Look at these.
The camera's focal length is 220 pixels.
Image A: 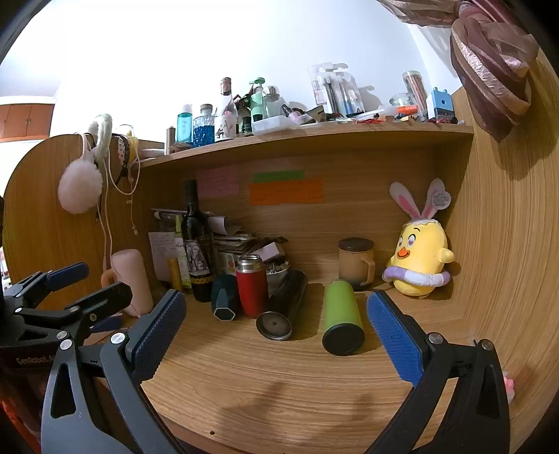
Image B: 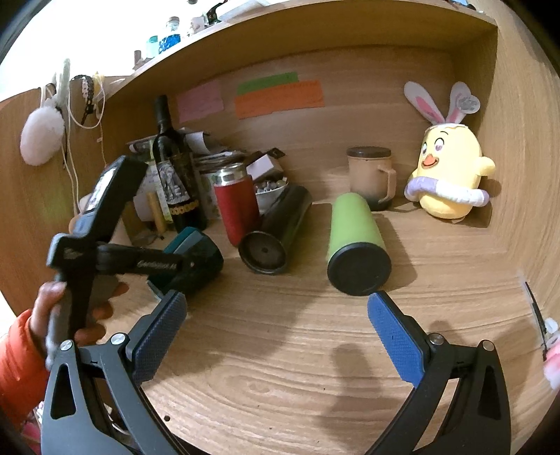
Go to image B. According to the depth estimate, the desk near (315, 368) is 15 cm from the camera.
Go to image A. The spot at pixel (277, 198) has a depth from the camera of 59 cm.
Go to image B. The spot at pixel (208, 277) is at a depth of 25 cm.
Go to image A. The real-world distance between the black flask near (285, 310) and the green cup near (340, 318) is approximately 10 cm.
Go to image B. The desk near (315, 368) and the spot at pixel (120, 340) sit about 14 cm from each other.
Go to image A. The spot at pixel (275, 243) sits 56 cm from the camera.
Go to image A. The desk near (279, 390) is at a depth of 23 cm.
